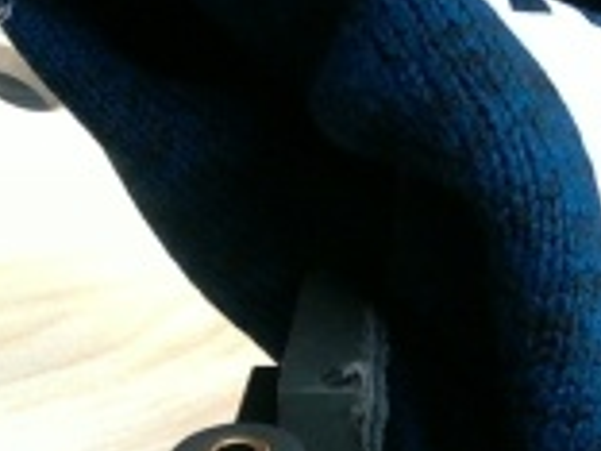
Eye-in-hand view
The spot at pixel (98,13) sits 4.5 in from the camera.
Looking at the spot at pixel (306,306) and the spot at pixel (40,449), what sits nearer the lens is the spot at pixel (306,306).
The scene depth at the spot at pixel (444,67) is 3.1 in.
